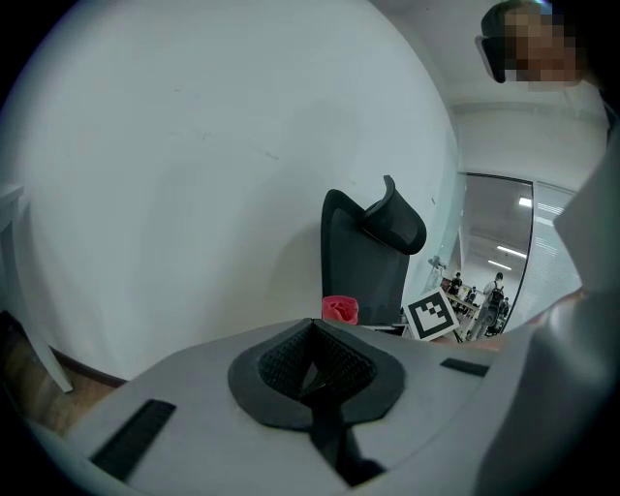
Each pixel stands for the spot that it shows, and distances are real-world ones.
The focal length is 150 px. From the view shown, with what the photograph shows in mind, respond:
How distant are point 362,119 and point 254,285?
2.146 feet

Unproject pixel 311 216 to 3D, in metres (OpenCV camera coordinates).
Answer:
(0.004, -0.088, 0.409)

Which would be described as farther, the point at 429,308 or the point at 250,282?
the point at 250,282

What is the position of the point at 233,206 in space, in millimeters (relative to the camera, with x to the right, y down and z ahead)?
(-173, -92, 304)

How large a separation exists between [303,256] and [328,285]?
0.442 feet

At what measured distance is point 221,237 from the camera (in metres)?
0.31

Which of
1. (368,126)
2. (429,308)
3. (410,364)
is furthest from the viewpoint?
(368,126)

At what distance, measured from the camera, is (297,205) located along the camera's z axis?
38.1 cm

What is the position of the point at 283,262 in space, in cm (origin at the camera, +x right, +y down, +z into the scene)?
(-7.4, 4.1, 39.9)

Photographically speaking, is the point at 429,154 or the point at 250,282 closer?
the point at 250,282

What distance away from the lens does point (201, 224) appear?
0.28 m

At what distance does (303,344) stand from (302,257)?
1.109 feet

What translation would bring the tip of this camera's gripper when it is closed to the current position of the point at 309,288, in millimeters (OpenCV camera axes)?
(-10, 80, 354)

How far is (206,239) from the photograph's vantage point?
0.955 feet

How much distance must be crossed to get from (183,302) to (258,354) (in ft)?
1.22

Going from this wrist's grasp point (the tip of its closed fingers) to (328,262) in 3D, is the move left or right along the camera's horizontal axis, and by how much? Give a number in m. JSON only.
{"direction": "right", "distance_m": 0.034}

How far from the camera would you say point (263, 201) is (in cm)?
33.5

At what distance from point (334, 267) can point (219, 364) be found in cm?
31.0

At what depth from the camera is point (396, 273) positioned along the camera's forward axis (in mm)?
546

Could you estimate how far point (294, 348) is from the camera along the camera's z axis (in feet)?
0.27

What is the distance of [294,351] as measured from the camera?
0.08 meters

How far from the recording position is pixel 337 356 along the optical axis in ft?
0.25

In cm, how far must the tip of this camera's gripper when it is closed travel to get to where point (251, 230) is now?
28.7

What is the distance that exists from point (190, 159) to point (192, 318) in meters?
0.38

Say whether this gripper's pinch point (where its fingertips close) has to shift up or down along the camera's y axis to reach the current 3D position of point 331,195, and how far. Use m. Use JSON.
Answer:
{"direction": "up", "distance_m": 0.170}

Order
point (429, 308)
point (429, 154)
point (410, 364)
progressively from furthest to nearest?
point (429, 154)
point (429, 308)
point (410, 364)
